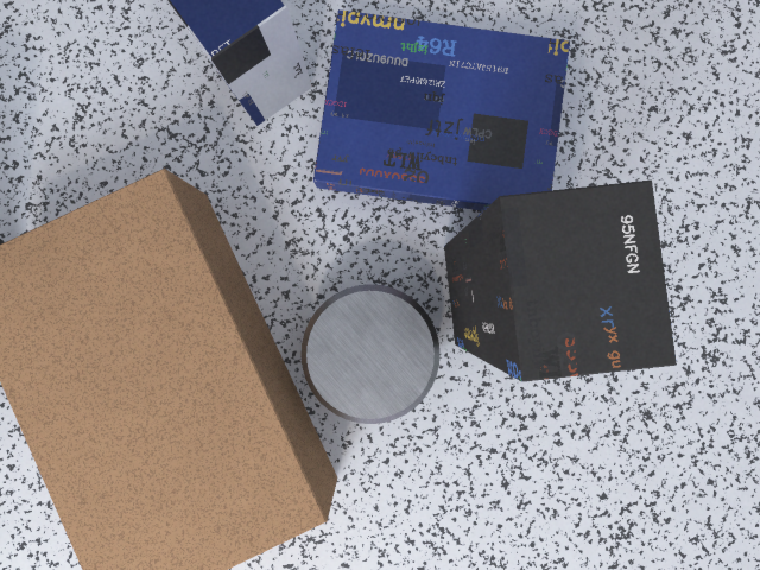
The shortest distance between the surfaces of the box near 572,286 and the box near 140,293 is 11.0 cm.
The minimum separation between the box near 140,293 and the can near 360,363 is 1.5 cm.
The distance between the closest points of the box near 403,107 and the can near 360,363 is 6.1 cm.
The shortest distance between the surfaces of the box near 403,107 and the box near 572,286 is 1.4 cm.
